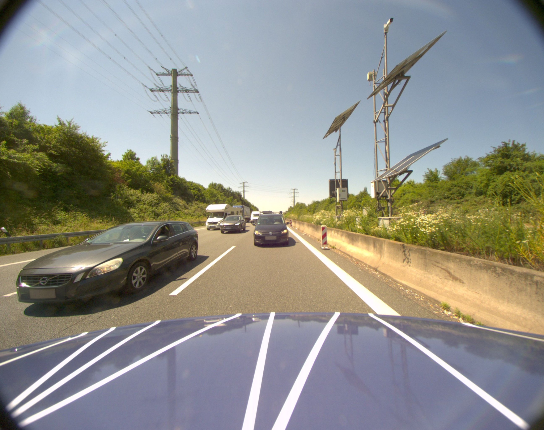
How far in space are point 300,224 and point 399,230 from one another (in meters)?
15.6

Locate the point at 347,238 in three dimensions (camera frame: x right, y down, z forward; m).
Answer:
(2.81, 0.79, 7.17)

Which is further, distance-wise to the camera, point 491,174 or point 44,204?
point 491,174

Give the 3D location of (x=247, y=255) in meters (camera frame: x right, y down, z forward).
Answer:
(-1.07, 1.61, 7.95)

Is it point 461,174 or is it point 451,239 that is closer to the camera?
point 451,239

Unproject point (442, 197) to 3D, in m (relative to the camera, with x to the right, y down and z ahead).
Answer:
(26.82, -3.06, 30.30)

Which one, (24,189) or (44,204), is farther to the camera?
(44,204)

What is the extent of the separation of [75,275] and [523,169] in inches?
1481

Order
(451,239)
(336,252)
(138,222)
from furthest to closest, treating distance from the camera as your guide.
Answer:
(138,222)
(336,252)
(451,239)

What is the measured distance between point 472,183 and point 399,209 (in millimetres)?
12414

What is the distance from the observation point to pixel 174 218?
1180 inches

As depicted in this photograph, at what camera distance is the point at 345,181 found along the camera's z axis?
1141cm

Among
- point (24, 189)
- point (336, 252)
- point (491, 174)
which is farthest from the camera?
point (491, 174)

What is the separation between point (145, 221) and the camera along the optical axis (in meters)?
24.5

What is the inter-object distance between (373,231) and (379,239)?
34 cm

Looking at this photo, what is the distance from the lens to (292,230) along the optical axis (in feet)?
65.4

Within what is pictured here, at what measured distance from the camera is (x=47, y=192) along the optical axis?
1625 centimetres

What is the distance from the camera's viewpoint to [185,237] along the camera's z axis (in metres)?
6.35

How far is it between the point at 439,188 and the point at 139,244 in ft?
135

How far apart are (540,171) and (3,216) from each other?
156 feet

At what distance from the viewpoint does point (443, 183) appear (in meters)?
33.3

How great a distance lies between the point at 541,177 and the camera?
2012 cm

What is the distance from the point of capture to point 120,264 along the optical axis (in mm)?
3657
